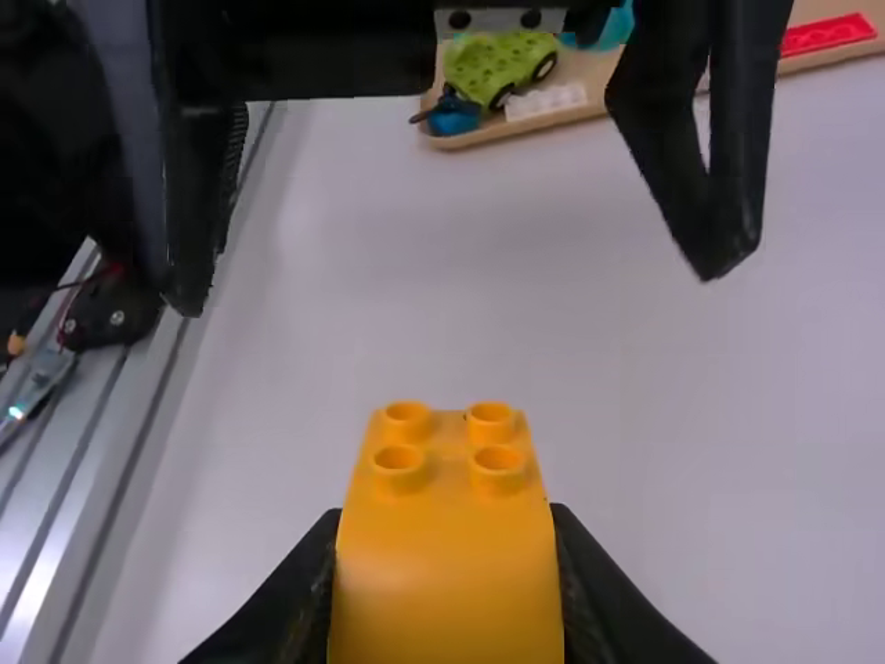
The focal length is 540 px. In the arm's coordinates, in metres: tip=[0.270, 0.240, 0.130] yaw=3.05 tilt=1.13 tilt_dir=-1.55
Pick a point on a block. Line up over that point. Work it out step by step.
Block: at (445, 555)
Going straight down, the gripper lands at: (448, 537)
Error right in the image: about 0.005 m
Error up in the image: about -0.009 m
Image right, in the arm's axes = (cos(yaw), sin(yaw)) = (cos(3.05), sin(3.05)) = (-0.996, 0.091)
Image up, in the arm's axes = (-sin(yaw), cos(yaw)) = (-0.091, -0.996)
Move = error right * image right + error up * image up = 0.005 * (-0.996, 0.091) + (-0.009) * (-0.091, -0.996) = (-0.004, 0.009) m
Target = tip + move = (0.270, 0.240) + (-0.004, 0.009) = (0.266, 0.249) m
Length of the move = sqrt((-0.004)^2 + 0.009^2) = 0.010 m
Already lined up (within 0.02 m)? 0.010 < 0.02, so yes
